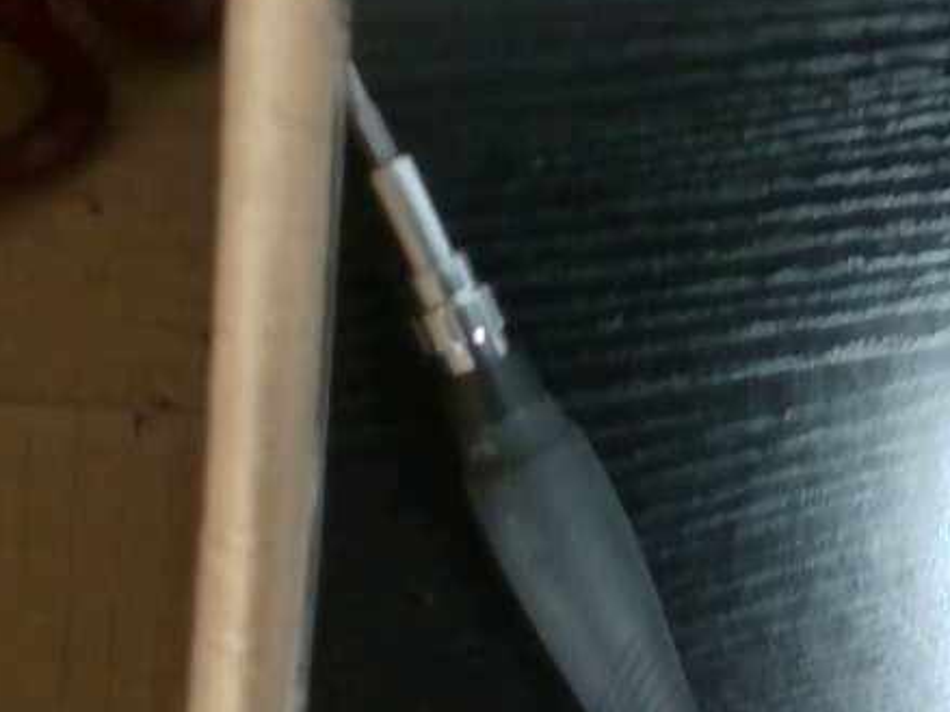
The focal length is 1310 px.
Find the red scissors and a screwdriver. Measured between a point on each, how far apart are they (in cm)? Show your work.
Red scissors: at (40, 24), depth: about 19.0 cm
Screwdriver: at (533, 500), depth: about 20.5 cm
Gap in the image plane: about 9.8 cm
Depth gap = 20.5 - 19.0 = 1.5 cm
Straight-line distance = sqrt(gap in the image plane^2 + depth gap^2) = sqrt(9.8^2 + 1.5^2) = 9.9 cm
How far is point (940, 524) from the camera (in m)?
0.243
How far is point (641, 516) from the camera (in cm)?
22.6
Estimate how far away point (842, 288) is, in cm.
23.3
